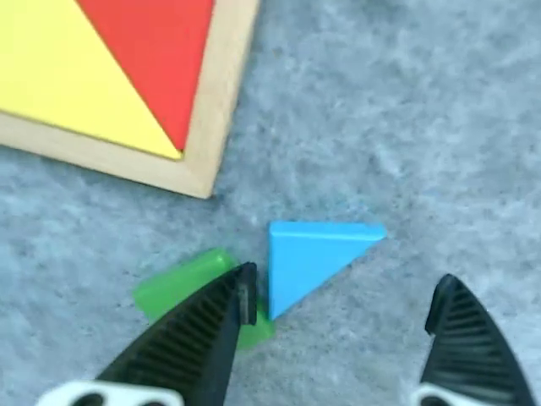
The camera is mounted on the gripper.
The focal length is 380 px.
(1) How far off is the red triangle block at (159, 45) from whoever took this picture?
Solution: 9.1 centimeters from the camera.
